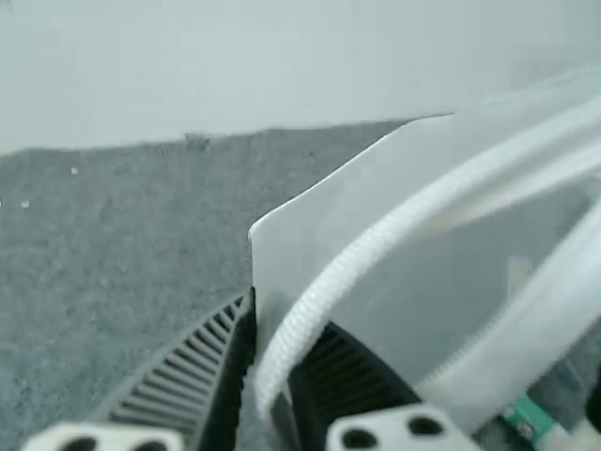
distance camera to pixel (197,198) (inches): 16
nearer to lens (pixel (130,70) / pixel (68,240)): pixel (68,240)
d(pixel (363,24), pixel (354,74)) (inches): 2
pixel (363,24) distance from viewpoint (inches): 17
pixel (354,74)/pixel (189,242) farther from lens: pixel (354,74)
straight-line distance pixel (189,242) to pixel (68,240) (inches): 5
